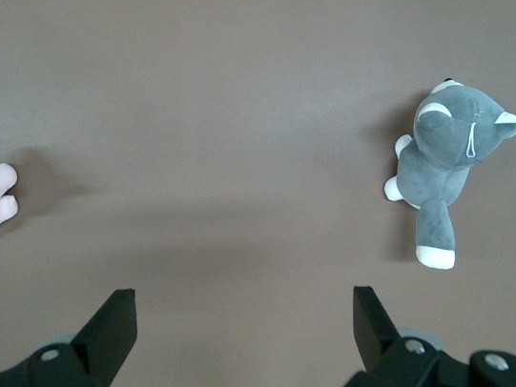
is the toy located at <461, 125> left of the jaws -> No
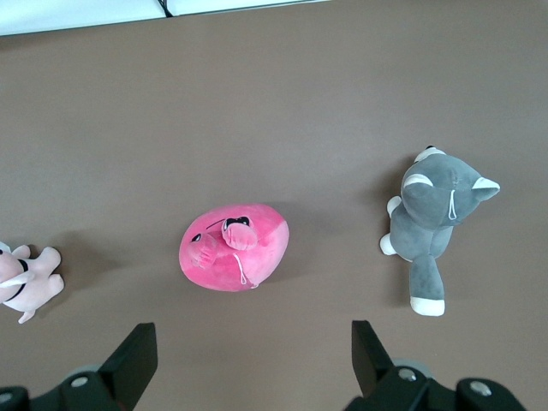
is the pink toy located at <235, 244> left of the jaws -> Yes
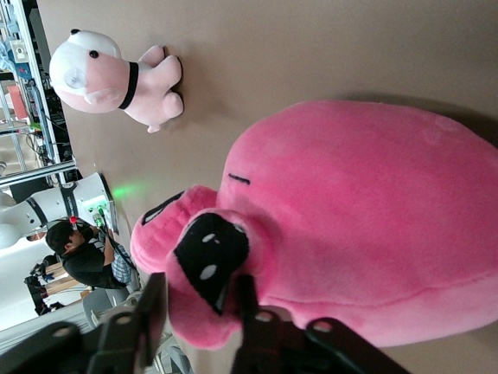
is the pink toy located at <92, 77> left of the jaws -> Yes
